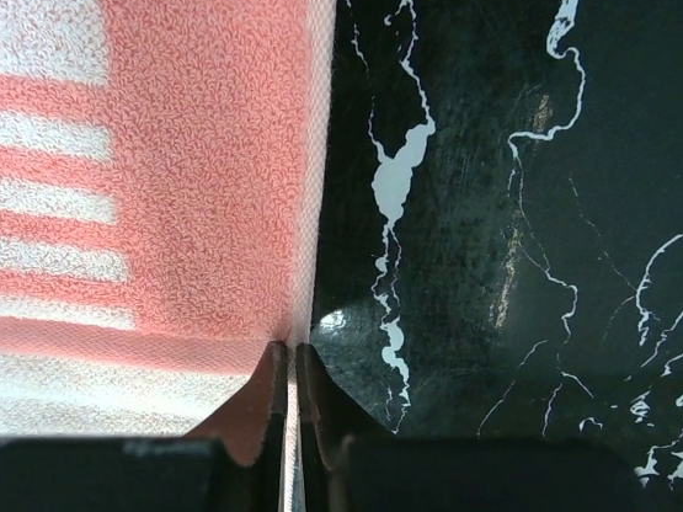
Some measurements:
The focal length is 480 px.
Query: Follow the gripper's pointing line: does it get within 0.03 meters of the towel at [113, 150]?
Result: no
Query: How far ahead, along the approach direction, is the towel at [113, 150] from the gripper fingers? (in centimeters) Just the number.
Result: 2.8
